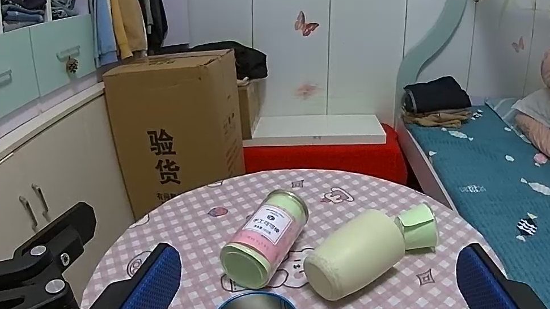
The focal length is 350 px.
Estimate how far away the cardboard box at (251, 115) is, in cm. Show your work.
Actual span ≈ 28.6 cm
Opposite edges: (251, 80), (251, 137)
Apparent span = 137 − 80 = 57 px
Depth = focal length × actual span ÷ apparent span = 350 × 28.6 ÷ 57 = 175.6 cm
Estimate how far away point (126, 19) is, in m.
1.249
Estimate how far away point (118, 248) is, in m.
0.468
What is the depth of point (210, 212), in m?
0.567
